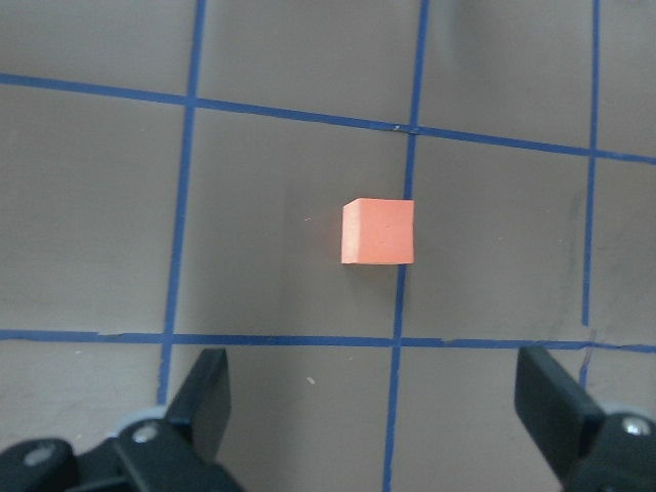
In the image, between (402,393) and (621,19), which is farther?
(621,19)

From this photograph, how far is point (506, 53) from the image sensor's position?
56.6cm

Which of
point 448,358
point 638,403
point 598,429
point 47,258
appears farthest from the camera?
point 638,403

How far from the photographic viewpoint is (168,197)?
0.480 meters

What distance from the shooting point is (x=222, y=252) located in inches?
19.26

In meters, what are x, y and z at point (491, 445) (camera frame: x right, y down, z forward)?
(0.176, 0.229, 0.544)

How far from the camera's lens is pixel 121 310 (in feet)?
1.531

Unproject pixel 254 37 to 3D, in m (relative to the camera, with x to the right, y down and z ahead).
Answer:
(-0.086, -0.218, 0.504)

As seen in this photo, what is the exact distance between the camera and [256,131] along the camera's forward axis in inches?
19.71

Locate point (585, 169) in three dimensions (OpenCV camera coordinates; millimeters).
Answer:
(304, -91, 583)

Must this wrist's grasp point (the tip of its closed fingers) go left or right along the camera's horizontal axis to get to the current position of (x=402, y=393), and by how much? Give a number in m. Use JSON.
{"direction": "right", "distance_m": 0.061}

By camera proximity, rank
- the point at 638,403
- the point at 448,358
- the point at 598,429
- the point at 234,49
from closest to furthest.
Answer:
1. the point at 598,429
2. the point at 234,49
3. the point at 448,358
4. the point at 638,403

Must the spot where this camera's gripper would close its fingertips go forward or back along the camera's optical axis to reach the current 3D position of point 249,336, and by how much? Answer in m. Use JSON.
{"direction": "forward", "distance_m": 0.332}

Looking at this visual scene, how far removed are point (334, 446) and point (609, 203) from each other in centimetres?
43.7

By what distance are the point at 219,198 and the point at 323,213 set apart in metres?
0.109

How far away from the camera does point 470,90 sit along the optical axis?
0.554m

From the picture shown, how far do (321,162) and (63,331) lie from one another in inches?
11.96

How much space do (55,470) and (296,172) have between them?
43.5cm

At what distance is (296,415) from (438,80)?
0.400 m

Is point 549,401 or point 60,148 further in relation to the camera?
point 60,148

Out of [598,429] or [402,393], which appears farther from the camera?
[402,393]

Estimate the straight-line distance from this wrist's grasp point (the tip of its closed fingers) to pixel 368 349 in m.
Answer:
0.366

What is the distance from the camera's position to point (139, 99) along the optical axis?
47.8 centimetres

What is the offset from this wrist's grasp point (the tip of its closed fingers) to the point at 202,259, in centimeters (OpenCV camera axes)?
(-14.7, -2.3, 32.5)

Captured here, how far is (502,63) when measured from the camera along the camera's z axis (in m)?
0.565

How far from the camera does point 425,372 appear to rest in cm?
53.0

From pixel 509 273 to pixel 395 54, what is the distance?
282mm
